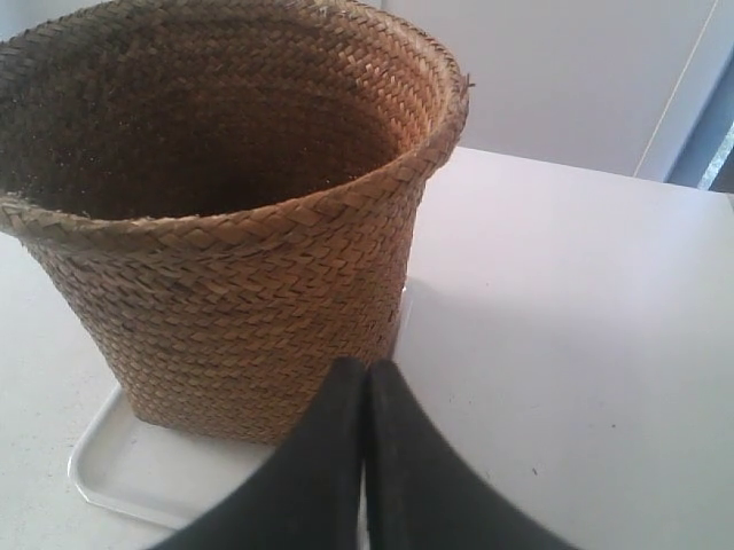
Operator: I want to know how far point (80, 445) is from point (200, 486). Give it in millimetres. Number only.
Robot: 93
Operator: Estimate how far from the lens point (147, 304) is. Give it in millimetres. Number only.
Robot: 264
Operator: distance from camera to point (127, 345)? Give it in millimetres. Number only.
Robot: 305
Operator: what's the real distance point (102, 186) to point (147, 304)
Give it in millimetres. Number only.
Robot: 171
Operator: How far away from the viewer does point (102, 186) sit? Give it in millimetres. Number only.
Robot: 397
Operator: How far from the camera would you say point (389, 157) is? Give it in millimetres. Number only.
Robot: 410
